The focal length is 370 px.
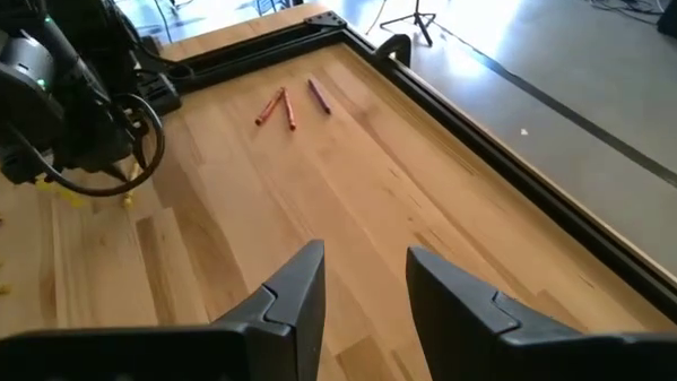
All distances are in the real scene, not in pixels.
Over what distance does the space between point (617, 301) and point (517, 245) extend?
0.097 meters

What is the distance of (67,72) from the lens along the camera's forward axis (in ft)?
1.064

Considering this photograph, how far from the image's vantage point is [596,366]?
0.040m

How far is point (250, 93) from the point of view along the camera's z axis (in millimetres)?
581

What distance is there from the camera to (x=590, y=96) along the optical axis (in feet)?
6.232

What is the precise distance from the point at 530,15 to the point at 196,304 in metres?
2.890

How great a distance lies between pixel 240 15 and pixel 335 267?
9.095 feet

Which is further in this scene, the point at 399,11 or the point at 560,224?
the point at 399,11

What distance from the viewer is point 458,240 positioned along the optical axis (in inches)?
15.27

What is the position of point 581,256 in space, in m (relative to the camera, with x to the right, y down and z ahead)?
(0.247, 0.067, 0.366)

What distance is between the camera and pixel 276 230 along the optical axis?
40.8 cm

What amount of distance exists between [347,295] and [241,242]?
0.132m

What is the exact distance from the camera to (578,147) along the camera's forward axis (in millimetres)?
1666

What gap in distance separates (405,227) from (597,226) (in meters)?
0.194

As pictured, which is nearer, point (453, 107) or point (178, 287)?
point (178, 287)

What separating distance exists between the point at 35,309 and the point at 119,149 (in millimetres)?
183

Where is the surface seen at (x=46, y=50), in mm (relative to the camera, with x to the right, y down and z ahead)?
(-236, -113, 295)

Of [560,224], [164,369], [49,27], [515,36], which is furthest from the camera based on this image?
[515,36]

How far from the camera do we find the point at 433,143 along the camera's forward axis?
1.589ft

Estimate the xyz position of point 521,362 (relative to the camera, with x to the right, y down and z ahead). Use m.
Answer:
(0.027, 0.025, 0.052)

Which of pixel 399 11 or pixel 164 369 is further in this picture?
pixel 399 11

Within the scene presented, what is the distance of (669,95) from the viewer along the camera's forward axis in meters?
1.864

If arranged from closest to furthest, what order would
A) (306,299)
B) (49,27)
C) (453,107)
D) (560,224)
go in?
(306,299) < (49,27) < (560,224) < (453,107)
